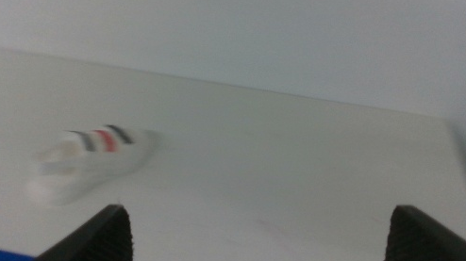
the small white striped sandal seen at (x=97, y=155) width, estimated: 6.4 cm
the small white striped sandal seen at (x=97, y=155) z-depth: 46.2 cm
